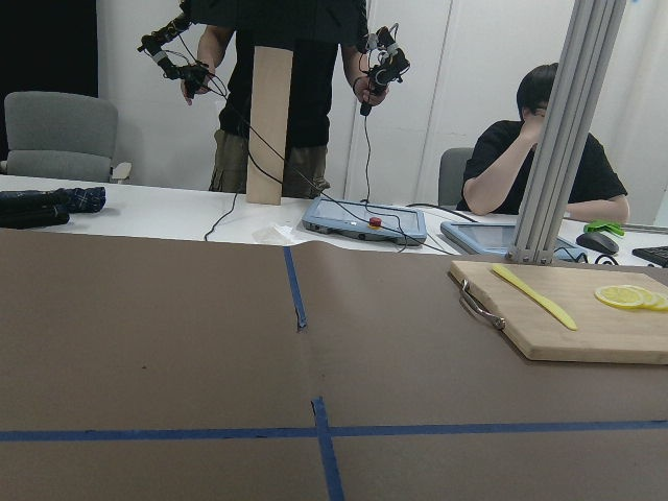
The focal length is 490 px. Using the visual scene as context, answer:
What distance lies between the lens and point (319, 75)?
4.988ft

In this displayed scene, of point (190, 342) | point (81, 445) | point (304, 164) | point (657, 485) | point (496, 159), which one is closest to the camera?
point (81, 445)

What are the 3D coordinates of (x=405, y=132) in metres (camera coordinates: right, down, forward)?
(0.387, -0.662, 2.651)

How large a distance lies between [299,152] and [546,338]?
48.87 inches

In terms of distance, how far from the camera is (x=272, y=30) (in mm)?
1165

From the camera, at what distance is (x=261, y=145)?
126.2 centimetres

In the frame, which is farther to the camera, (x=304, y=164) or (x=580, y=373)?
(x=304, y=164)

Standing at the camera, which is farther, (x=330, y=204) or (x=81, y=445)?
(x=330, y=204)

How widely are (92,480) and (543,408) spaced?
360 mm

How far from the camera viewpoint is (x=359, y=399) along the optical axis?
0.411 meters

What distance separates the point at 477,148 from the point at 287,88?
2.314 ft

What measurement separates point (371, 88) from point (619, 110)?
177.3 centimetres

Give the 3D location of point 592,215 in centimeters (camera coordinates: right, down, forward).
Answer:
(83.3, -12.2, 156.7)

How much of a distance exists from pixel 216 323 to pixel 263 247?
9.22 inches

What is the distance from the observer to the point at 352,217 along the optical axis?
118.6cm

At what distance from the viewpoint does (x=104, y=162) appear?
6.912 feet

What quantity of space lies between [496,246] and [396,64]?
1.753 ft

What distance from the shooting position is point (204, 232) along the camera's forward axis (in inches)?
41.30

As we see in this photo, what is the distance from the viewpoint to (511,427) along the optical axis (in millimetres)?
400

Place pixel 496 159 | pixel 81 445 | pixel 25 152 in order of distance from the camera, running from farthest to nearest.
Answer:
pixel 25 152
pixel 496 159
pixel 81 445

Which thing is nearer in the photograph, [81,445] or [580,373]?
[81,445]

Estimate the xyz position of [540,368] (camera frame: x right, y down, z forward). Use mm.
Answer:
(208, 117, 492)

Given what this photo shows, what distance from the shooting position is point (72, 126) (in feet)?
6.897
